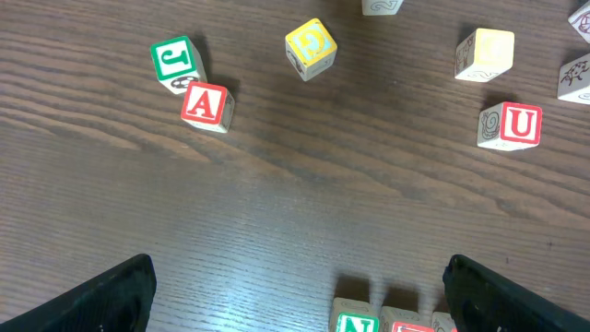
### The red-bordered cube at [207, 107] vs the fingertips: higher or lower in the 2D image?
higher

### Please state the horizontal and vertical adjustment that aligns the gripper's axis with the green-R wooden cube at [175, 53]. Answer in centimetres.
left by 9.2 centimetres, up by 5.0 centimetres

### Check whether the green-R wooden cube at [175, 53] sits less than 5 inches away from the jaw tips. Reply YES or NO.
NO

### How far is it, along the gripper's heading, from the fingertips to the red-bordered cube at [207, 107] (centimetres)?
14.8 centimetres

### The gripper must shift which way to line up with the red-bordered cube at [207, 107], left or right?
left

